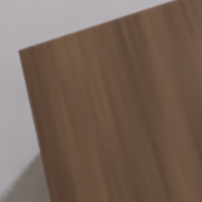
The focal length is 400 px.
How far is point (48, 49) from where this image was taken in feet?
0.33

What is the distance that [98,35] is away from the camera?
0.10 meters

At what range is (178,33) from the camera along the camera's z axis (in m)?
0.10

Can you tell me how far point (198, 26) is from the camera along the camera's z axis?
0.10 metres

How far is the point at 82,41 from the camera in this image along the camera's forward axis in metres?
0.10
